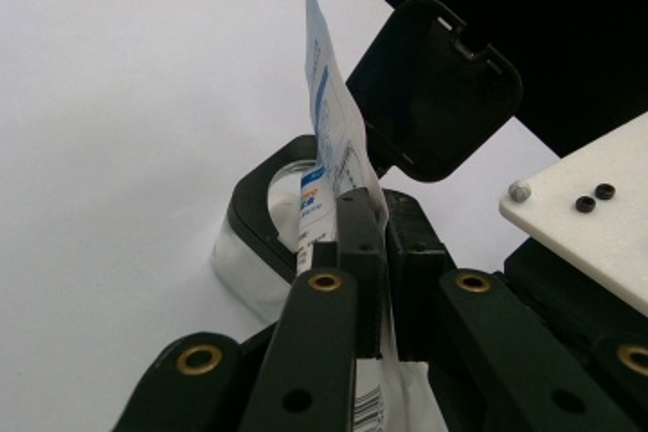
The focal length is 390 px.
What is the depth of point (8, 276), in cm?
19.7
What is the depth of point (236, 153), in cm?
28.6
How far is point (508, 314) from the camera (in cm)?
6.5
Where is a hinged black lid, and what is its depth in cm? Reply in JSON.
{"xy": [436, 92], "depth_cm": 18.8}
